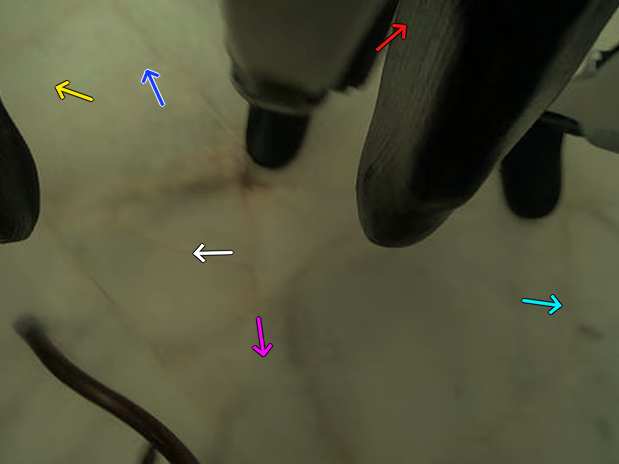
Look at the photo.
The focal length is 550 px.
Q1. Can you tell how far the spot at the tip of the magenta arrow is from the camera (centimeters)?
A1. 65.4

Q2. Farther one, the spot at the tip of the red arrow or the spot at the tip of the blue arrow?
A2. spot at the tip of the blue arrow

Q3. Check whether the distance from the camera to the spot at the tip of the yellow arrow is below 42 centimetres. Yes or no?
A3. no

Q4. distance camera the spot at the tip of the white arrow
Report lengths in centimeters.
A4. 64.4

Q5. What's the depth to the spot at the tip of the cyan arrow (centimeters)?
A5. 68.9

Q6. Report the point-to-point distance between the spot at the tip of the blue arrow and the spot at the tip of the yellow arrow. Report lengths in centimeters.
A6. 10.5

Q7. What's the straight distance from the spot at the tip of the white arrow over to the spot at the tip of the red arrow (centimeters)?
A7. 58.9

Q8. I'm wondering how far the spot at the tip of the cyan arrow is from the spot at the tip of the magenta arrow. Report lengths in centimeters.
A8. 37.0

